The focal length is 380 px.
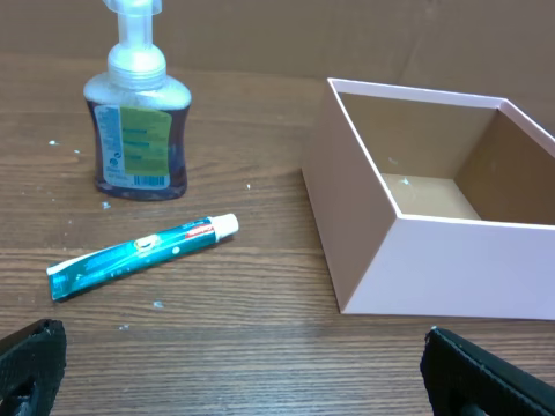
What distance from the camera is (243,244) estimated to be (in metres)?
0.318

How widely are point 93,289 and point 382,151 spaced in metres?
0.315

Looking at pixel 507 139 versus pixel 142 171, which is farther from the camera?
pixel 507 139

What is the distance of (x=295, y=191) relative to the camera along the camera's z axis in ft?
1.271

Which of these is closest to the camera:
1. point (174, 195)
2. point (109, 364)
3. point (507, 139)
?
point (109, 364)

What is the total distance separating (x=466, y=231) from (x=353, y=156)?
0.297ft

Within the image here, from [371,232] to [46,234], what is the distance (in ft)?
0.809

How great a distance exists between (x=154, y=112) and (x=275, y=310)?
0.568 ft

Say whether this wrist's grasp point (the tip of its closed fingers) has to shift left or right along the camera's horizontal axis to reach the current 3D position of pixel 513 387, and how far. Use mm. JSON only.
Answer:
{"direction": "right", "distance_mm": 51}

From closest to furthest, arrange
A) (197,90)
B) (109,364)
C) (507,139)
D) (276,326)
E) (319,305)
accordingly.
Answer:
1. (109,364)
2. (276,326)
3. (319,305)
4. (507,139)
5. (197,90)

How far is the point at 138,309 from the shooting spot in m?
0.253

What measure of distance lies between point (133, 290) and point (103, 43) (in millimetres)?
425

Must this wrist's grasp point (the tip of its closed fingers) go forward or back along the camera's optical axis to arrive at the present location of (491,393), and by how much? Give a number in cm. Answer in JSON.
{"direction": "back", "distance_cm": 2.1}

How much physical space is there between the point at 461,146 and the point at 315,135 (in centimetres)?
16.9

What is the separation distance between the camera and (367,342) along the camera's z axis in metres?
0.274

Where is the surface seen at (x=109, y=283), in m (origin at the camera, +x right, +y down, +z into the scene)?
(-0.123, 0.055, 0.263)

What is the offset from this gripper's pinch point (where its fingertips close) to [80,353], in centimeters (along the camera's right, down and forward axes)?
(-11.3, 5.7, 12.8)

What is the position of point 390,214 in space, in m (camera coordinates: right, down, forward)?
(0.065, 0.004, 0.224)

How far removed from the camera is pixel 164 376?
224 mm

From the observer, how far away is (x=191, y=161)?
1.282ft

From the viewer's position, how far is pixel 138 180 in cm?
31.7

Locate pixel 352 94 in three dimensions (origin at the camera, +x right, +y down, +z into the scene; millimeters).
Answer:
(69, -107, 362)

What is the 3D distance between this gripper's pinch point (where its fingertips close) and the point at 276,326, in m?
0.180

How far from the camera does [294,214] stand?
1.184ft

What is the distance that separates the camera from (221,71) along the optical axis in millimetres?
578

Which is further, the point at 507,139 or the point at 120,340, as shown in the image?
the point at 507,139
